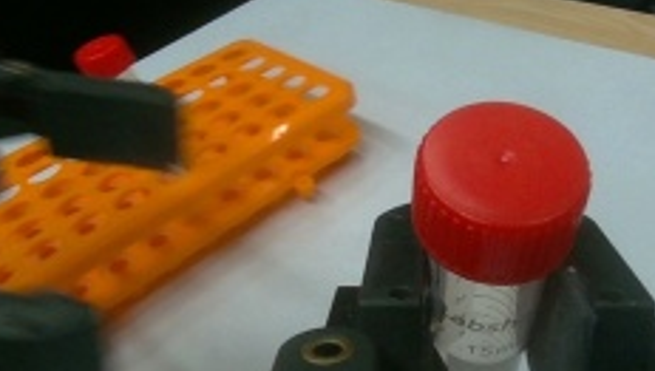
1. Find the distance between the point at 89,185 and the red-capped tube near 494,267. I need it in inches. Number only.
11.5
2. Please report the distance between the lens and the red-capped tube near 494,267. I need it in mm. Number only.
76
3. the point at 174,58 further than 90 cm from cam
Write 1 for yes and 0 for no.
0
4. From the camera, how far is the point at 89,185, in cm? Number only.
33.2
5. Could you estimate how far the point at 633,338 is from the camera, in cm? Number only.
6.9
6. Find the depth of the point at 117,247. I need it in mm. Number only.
300
